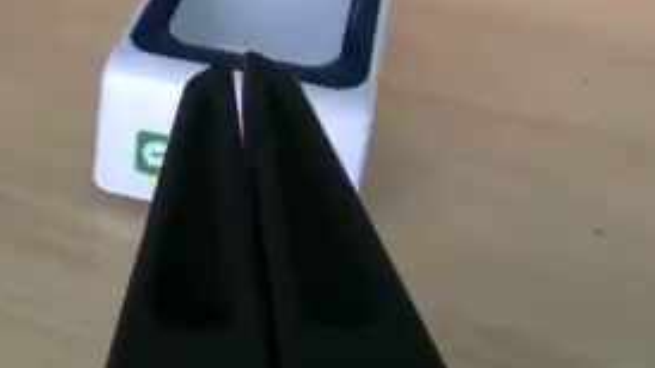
farther item, pixel (491, 68) vs pixel (68, 175): Pixel (491, 68)
more distant: pixel (288, 32) or pixel (371, 158): Pixel (371, 158)
distance camera to pixel (3, 72): 0.350 m
estimated 3D distance, pixel (371, 158) to pixel (68, 175): 0.130 m
range to pixel (352, 1): 0.321 m
depth reading for pixel (101, 221): 0.283 m
